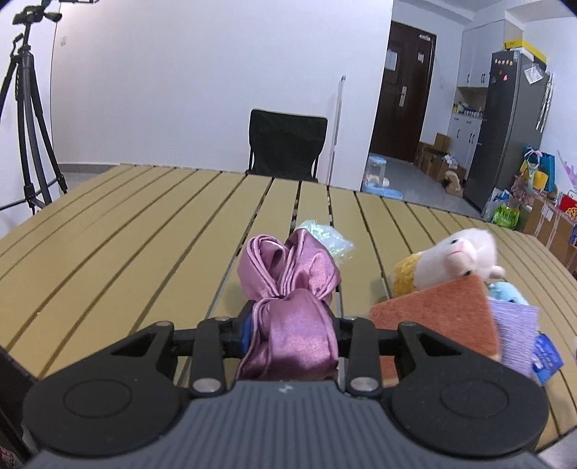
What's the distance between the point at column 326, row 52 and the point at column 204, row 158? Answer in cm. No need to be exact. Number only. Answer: 107
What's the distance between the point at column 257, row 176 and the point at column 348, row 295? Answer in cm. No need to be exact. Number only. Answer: 38
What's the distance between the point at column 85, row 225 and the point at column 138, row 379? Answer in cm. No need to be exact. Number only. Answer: 38
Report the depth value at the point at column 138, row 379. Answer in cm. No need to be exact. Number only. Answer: 6
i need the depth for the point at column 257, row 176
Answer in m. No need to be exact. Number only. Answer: 0.57
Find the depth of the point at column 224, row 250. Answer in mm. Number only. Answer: 317
